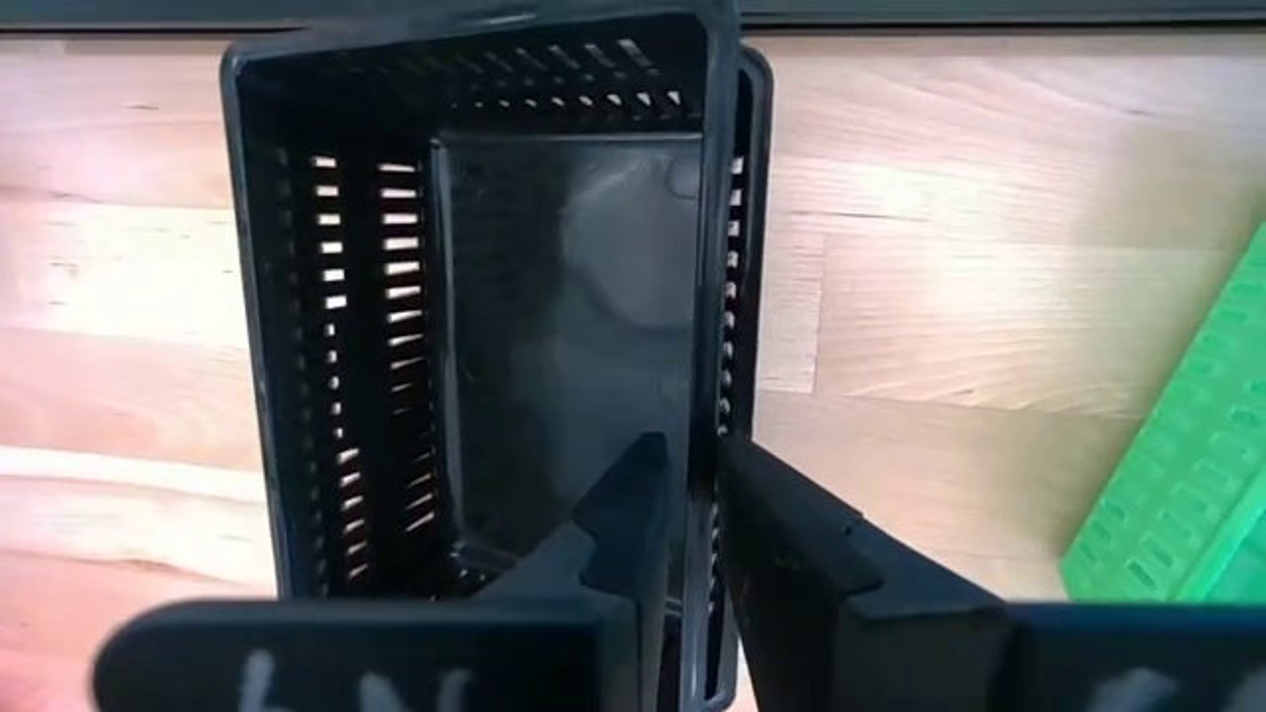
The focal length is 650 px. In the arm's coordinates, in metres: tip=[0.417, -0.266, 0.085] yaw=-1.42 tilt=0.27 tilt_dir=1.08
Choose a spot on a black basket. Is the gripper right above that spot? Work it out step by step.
Black basket: pixel (489, 159)
Going straight down, the gripper lands at: (728, 364)
Offset right in the picture ≈ -0.067 m
Offset up in the picture ≈ 0.058 m
Picture right, in the arm's axes = (cos(yaw), sin(yaw)) = (cos(-1.42), sin(-1.42)) = (0.150, -0.989)
Picture up, in the arm's axes = (-sin(yaw), cos(yaw)) = (0.989, 0.150)
Move = offset right × picture right + offset up × picture up = -0.067 × (0.150, -0.989) + 0.058 × (0.989, 0.150) = (0.047, 0.075) m
Target = tip + move = (0.417, -0.266) + (0.047, 0.075) = (0.464, -0.191) m
Distance to move = √(0.047² + 0.075²) = 0.089 m
Lined up (within 0.02 m)? 0.089 ≥ 0.02, so no
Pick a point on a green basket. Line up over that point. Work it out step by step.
Green basket: pixel (1172, 536)
Going straight down, the gripper lands at: (728, 364)
Offset right in the picture ≈ 0.104 m
Offset up in the picture ≈ -0.029 m
Picture right, in the arm's axes = (cos(yaw), sin(yaw)) = (cos(-1.42), sin(-1.42)) = (0.150, -0.989)
Picture up, in the arm's axes = (-sin(yaw), cos(yaw)) = (0.989, 0.150)
Move = offset right × picture right + offset up × picture up = 0.104 × (0.150, -0.989) + (-0.029) × (0.989, 0.150) = (-0.013, -0.107) m
Target = tip + move = (0.417, -0.266) + (-0.013, -0.107) = (0.404, -0.373) m
Distance to move = √((-0.013)² + (-0.107)²) = 0.108 m
Lined up already (within 0.02 m)? 0.108 ≥ 0.02, so no
